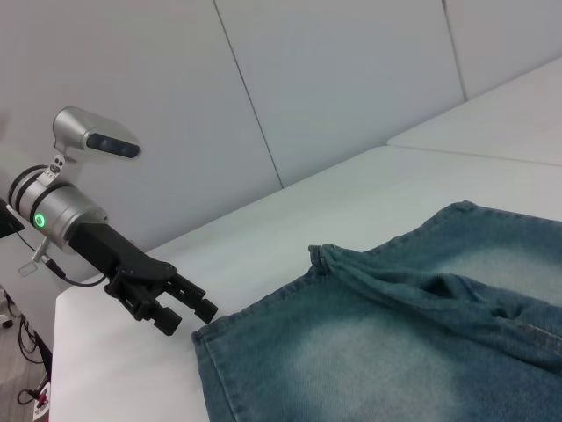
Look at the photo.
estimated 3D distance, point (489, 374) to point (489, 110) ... 661mm
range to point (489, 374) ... 341mm
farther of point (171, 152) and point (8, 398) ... point (8, 398)
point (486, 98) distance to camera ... 981mm
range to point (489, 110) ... 903mm
